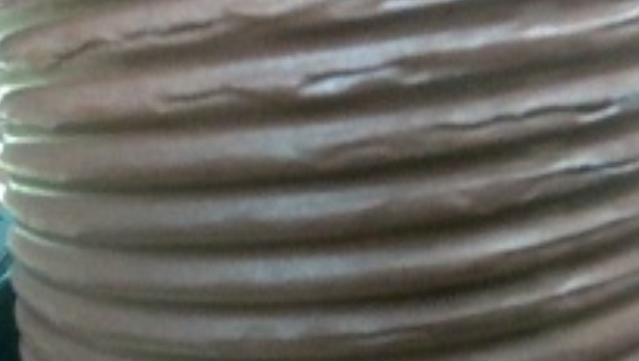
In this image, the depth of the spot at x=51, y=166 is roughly 5.3 centimeters.
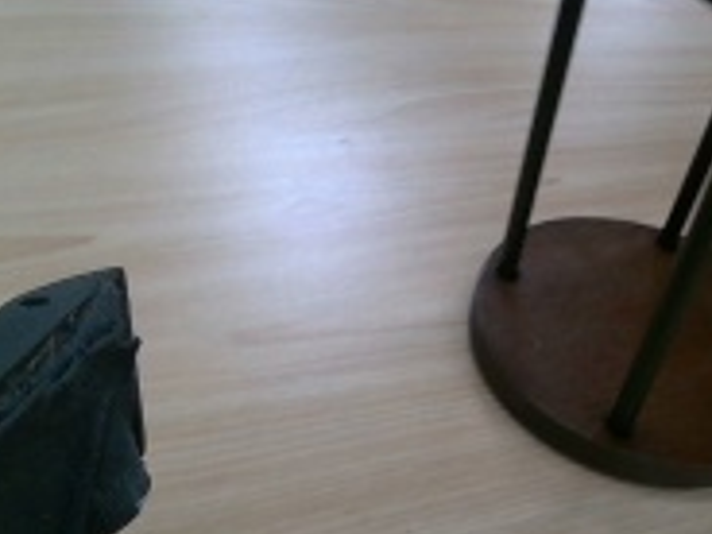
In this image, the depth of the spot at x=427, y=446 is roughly 22.5 centimeters.
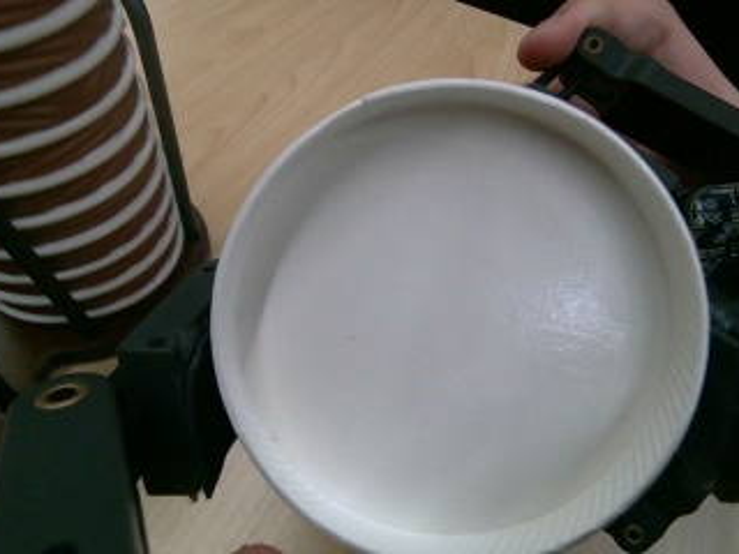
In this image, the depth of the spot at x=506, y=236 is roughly 7.5 centimeters.
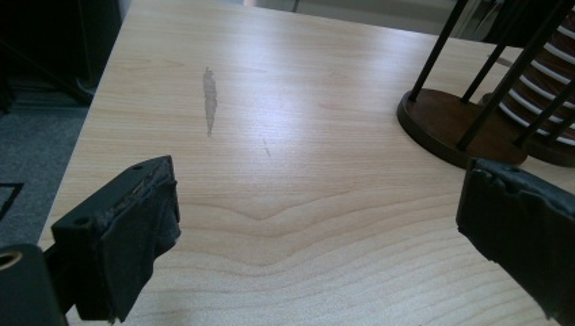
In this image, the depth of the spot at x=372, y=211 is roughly 17.0 centimeters.
